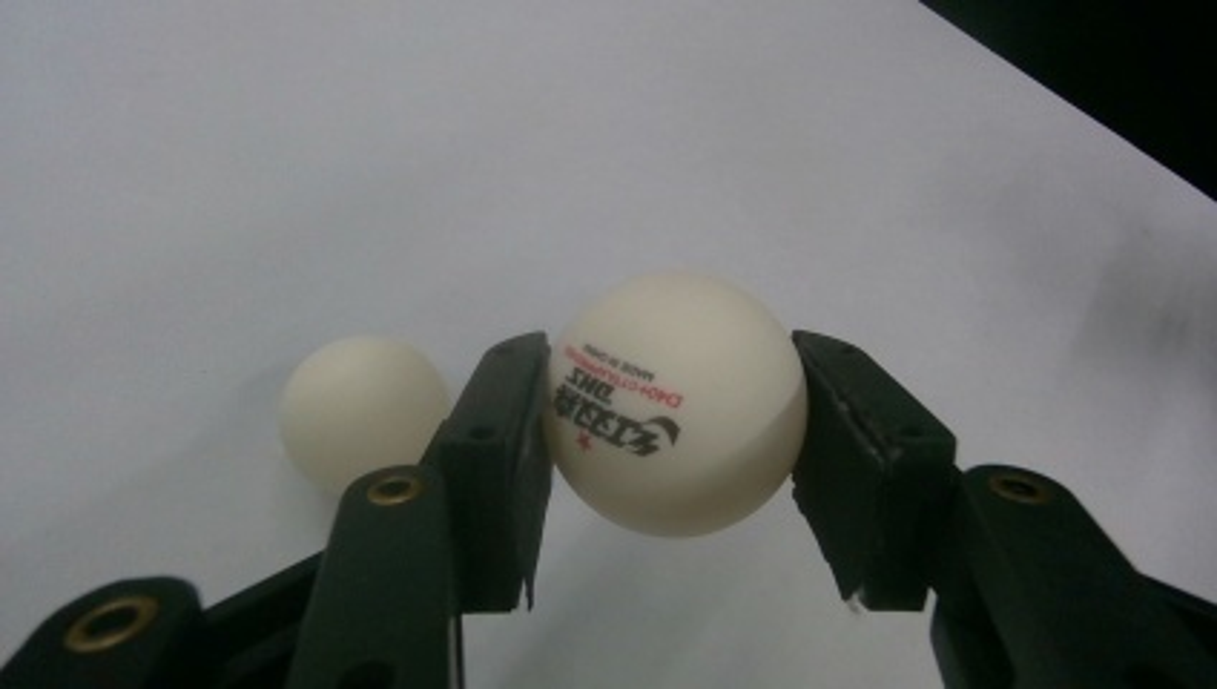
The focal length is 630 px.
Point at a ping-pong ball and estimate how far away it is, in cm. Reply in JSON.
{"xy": [678, 386], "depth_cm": 6.8}
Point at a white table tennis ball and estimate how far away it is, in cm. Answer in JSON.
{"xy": [365, 394], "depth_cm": 14.2}
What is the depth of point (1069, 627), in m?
0.049
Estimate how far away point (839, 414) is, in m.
0.078
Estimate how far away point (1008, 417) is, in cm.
24.2
